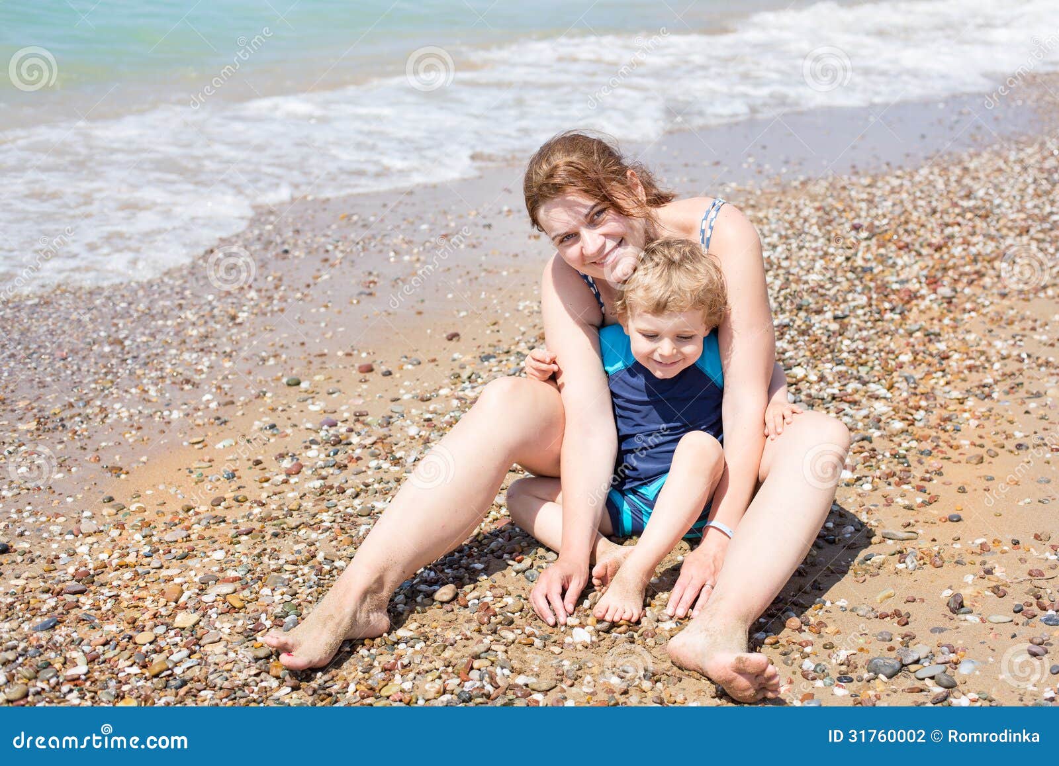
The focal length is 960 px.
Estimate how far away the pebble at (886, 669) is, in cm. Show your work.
Edges: (867, 662), (900, 670)
Physical size ≈ 12.6 cm
Apparent size = √((900 − 867)² + (670 − 662)²) = 34 px
Distance = focal length × physical size ÷ apparent size = 960 × 12.6 ÷ 34 = 355.8 cm
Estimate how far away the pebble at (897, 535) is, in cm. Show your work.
Edges: (880, 534), (918, 536)
Physical size ≈ 17.1 cm
Apparent size = √((918 − 880)² + (536 − 534)²) = 38 px
Distance = focal length × physical size ÷ apparent size = 960 × 17.1 ÷ 38 = 432.0 cm
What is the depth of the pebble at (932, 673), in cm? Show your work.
Edges: (913, 674), (946, 670)
Physical size ≈ 12.1 cm
Apparent size = √((946 − 913)² + (674 − 670)²) = 33 px
Distance = focal length × physical size ÷ apparent size = 960 × 12.1 ÷ 33 = 352.0 cm
